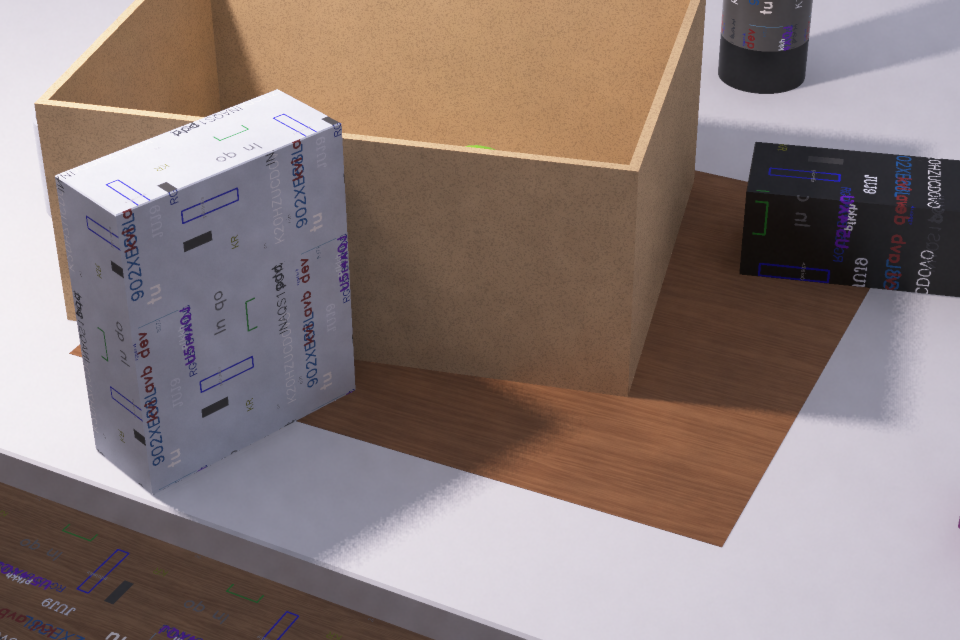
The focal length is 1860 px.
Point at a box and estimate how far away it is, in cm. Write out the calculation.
Position in the image: (210, 285)
Edges: (193, 122), (242, 447)
Apparent span = sqrt((242 - 193)^2 + (447 - 122)^2) = 329 px
Real span ≈ 21.0 cm
Depth = focal length * real span / apparent span = 1860 * 21.0 / 329 = 118.7 cm
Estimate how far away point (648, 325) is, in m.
1.290
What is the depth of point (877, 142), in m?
1.522
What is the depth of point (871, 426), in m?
1.199
